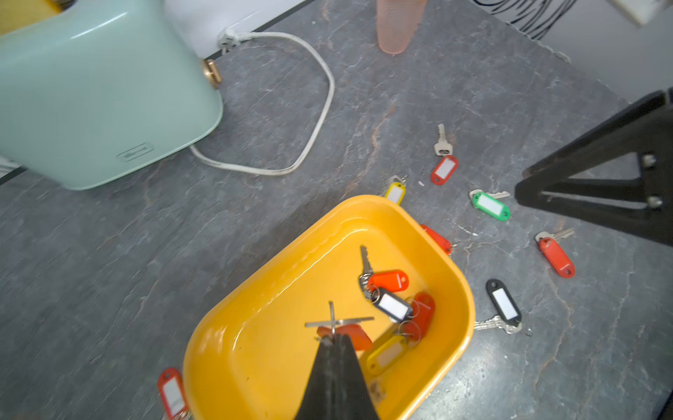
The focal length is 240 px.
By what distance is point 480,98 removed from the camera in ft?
1.215

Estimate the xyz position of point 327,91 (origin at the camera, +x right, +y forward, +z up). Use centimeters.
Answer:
(-1.1, 37.8, 18.2)

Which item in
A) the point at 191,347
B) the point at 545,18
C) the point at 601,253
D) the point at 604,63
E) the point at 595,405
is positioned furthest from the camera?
the point at 545,18

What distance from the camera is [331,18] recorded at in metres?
0.437

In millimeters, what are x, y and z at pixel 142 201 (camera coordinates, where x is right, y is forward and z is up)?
(-259, 319, 14)

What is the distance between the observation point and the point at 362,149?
342mm

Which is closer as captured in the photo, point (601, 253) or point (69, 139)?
point (69, 139)

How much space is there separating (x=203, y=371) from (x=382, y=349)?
0.171m

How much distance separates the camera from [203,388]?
0.659ft

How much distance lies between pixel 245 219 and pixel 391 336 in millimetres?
220

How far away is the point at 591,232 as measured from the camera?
298mm

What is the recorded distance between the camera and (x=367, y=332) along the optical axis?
0.853ft

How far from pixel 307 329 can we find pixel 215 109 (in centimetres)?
29.5

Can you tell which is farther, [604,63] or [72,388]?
[604,63]

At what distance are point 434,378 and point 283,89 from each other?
1.317ft

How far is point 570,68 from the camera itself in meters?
0.388

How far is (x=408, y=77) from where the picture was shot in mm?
387

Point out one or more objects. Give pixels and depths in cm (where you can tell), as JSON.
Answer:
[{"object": "white cord", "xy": [332, 89]}, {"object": "red-tagged key", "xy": [359, 336], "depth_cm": 25.8}]
